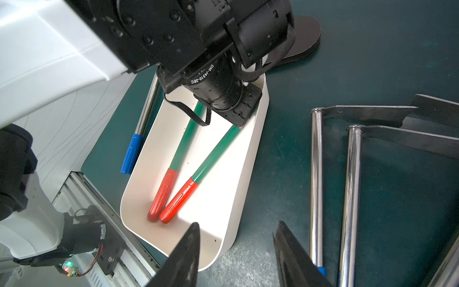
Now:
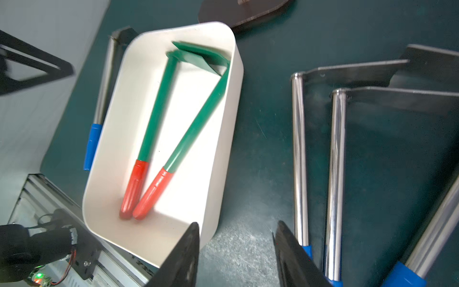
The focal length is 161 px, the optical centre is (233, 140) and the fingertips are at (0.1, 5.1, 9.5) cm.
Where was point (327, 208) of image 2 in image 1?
[342, 233]
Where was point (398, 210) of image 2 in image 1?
[412, 244]
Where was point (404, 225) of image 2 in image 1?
[418, 260]
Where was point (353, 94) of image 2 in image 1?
[368, 130]
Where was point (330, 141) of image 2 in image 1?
[345, 170]
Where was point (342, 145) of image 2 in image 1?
[357, 175]
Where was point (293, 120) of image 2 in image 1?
[312, 148]
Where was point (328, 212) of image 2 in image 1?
[342, 236]
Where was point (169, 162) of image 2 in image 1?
[197, 173]
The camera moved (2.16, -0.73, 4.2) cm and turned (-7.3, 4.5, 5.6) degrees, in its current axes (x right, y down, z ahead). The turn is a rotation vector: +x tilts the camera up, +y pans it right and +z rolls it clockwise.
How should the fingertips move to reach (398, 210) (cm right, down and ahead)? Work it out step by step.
Match in image 1: (412, 244)
Lens distortion: small
Without the rotation = (412, 244) rotated by (7.3, -4.5, -5.6) degrees = (384, 196)
Parallax in x = 384 - 398 = -14 px
Pixels from centre = 384 - 233 = 151 px
Depth = (focal length × move right - pixels from centre × move ahead) / parallax = (161 × 2.16 - 151 × 4.2) / (-14) = (347.76 - 634.2) / (-14) = -286.44 / (-14) = 20.5 cm
Right of the camera ≈ 21.0 cm
Down from the camera ≈ 8.4 cm
From the fingertips = (right, down, depth) - fingertips = (21.0, 8.4, 20.5) - (0.1, 5.1, 9.5) = (20.9, 3.3, 11.0) cm
Between the fingers? no
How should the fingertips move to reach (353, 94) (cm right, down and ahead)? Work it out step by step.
Match in image 1: (368, 130)
Lens distortion: small
Without the rotation = (368, 130) rotated by (7.3, -4.5, -5.6) degrees = (348, 98)
Parallax in x = 348 - 353 = -5 px, too small to triangulate
Depth ≈ 23.7 cm
Right of the camera ≈ 17.6 cm
Down from the camera ≈ -6.3 cm
From the fingertips = (right, down, depth) - fingertips = (17.6, -6.3, 23.7) - (0.1, 5.1, 9.5) = (17.5, -11.4, 14.2) cm
Between the fingers? no
